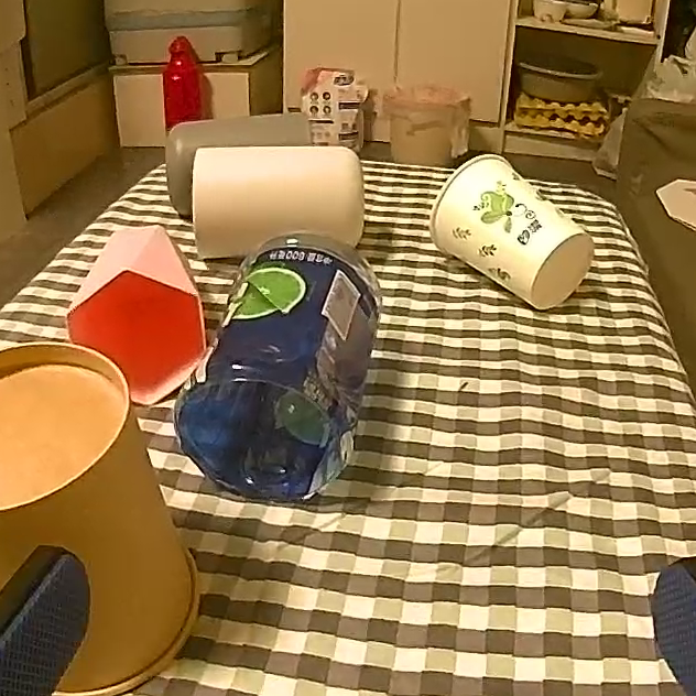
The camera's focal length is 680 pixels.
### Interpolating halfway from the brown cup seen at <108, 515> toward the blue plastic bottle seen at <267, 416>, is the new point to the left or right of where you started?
Right.

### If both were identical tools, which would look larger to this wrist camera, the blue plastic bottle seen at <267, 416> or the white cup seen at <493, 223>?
The blue plastic bottle.

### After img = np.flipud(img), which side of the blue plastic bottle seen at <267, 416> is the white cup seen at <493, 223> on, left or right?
Right.

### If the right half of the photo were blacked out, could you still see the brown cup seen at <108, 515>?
Yes.

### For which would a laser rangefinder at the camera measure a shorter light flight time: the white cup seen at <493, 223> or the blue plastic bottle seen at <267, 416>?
The blue plastic bottle.

